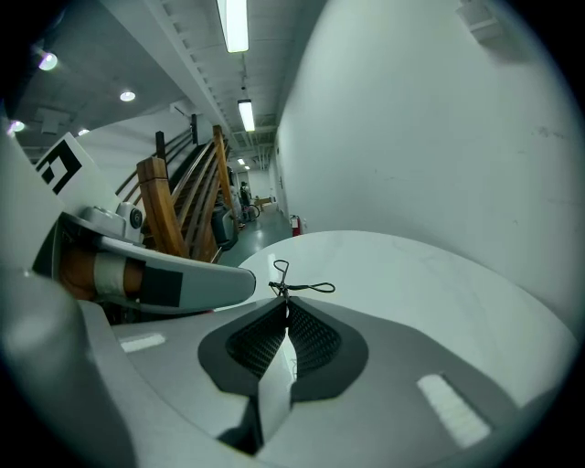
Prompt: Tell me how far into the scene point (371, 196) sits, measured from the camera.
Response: 55.8 centimeters

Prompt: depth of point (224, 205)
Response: 229.2 centimeters

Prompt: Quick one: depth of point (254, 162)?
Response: 394.1 centimeters

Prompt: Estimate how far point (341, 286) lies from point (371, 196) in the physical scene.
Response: 49.2 centimeters

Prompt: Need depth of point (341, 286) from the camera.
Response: 23.5 centimeters

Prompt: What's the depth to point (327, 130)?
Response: 77.7 centimeters

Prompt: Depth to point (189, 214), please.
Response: 136.6 centimeters

